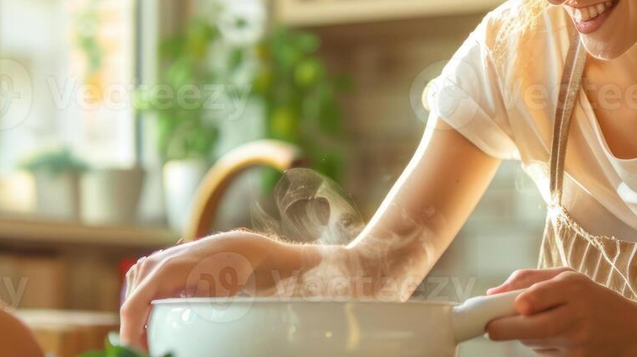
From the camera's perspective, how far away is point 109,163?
131 inches

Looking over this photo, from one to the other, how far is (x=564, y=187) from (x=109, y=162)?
1970mm

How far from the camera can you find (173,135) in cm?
334

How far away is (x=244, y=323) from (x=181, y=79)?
2476 millimetres

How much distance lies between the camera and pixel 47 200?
3.02 m

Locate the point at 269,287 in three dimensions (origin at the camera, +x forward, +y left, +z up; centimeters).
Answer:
(135, 5, -11)

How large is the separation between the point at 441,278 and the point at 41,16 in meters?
1.11

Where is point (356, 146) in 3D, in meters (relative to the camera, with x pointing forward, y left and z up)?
(3.59, -0.10, 0.08)

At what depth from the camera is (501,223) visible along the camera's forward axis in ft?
11.1

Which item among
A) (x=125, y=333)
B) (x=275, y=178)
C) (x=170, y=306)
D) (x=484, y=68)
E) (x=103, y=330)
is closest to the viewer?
(x=170, y=306)

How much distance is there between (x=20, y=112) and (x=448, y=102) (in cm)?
166

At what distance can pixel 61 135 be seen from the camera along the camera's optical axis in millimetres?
3235

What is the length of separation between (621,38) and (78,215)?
6.12ft

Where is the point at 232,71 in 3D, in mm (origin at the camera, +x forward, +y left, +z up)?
(3292, 205, 256)

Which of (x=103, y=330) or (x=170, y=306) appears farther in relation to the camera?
(x=103, y=330)

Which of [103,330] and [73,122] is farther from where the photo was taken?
[73,122]

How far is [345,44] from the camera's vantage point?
3.58 meters

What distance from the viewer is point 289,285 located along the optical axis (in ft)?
4.41

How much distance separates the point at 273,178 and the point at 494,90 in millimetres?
1485

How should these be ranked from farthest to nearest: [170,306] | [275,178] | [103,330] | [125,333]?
[275,178] → [103,330] → [125,333] → [170,306]

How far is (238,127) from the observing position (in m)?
3.44

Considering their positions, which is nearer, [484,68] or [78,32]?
[484,68]

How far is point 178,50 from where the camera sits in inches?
132
